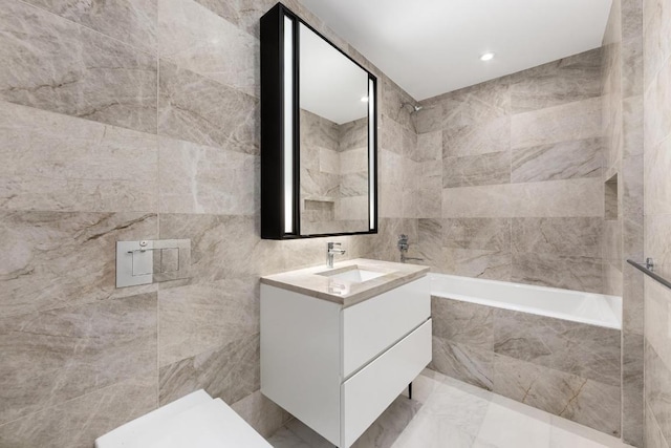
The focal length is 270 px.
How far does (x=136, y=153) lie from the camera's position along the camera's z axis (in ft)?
3.35

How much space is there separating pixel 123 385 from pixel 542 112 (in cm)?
319

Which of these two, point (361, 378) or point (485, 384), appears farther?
point (485, 384)

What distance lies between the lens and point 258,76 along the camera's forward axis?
4.69 feet

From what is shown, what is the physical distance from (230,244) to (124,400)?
0.68 metres

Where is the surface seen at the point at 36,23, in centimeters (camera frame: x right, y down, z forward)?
(-91, -61, 83)

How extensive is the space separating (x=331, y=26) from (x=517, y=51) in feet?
4.76

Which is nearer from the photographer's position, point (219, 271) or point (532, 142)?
point (219, 271)

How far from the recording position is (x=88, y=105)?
3.01 ft

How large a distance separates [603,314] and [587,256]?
0.52m

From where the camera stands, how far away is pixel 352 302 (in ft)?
3.72

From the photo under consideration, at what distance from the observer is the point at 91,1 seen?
925 millimetres

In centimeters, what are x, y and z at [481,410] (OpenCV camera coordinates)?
(92, 117, 173)

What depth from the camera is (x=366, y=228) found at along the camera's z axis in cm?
201

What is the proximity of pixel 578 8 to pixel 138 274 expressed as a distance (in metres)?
2.76

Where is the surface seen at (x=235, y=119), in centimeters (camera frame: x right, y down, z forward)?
(-48, -51, 133)

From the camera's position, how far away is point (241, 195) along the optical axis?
4.44 ft

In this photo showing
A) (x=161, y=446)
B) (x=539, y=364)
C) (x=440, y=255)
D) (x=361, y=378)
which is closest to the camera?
(x=161, y=446)

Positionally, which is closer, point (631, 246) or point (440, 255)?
point (631, 246)

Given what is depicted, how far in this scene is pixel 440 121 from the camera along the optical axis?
283 centimetres

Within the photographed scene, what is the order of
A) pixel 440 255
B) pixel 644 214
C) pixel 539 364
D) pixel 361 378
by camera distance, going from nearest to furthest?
pixel 361 378 → pixel 644 214 → pixel 539 364 → pixel 440 255

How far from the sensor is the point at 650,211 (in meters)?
1.33

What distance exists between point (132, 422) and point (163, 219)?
745mm
